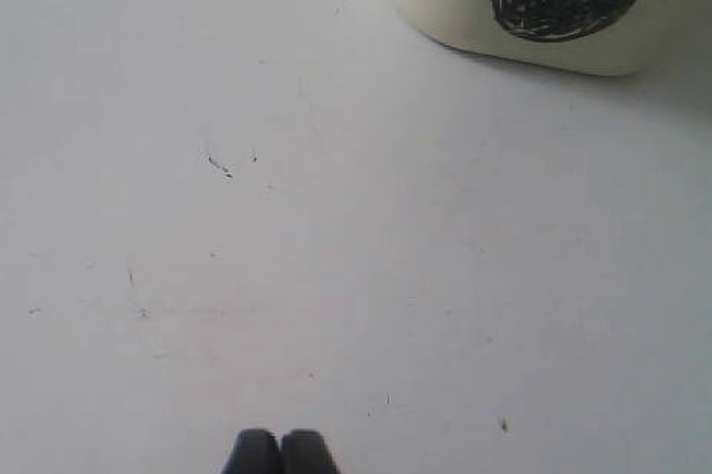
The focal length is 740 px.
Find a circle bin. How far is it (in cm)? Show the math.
Pixel: (544, 8)
Edges: (405, 15), (691, 15)
Span in the image = 691 - 405 = 286 px
Real span ≈ 16.0 cm
Depth = focal length × real span / span in the image = 740 × 16.0 / 286 = 41.4 cm
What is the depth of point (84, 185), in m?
0.323
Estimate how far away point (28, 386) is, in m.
0.253
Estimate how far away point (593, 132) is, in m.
0.414
